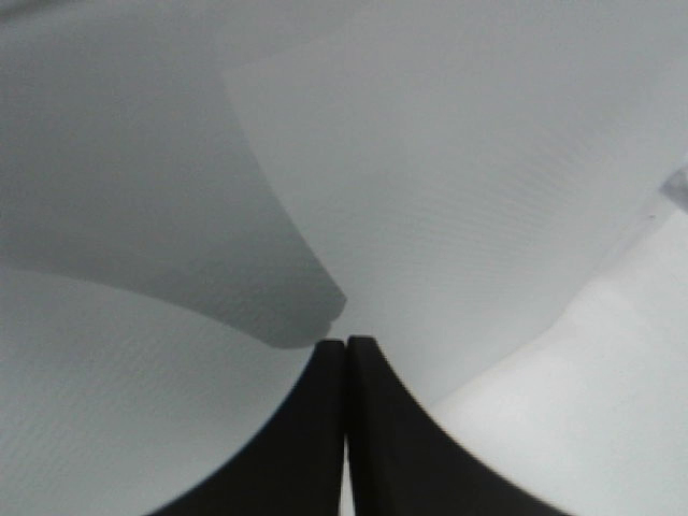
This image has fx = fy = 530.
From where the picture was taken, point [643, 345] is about 11 in away.
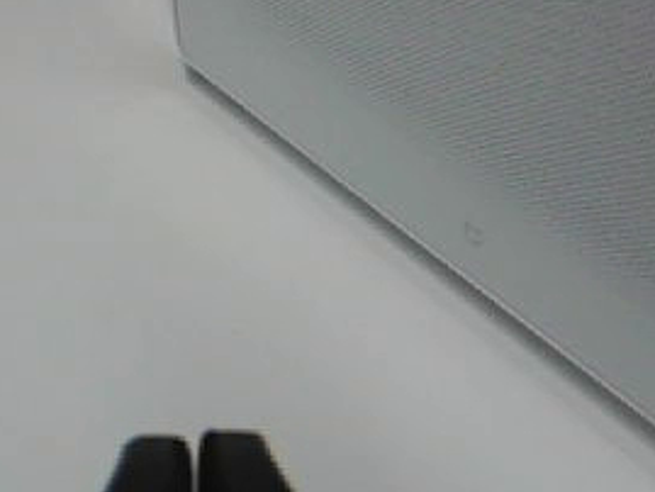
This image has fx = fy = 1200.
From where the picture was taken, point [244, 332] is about 17 in away.
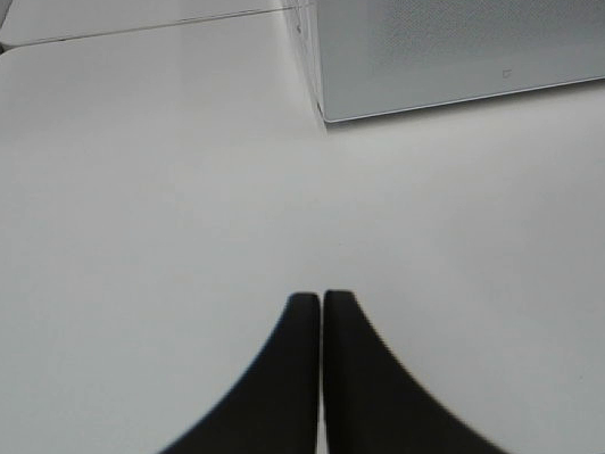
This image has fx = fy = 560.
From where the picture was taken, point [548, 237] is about 17 in away.
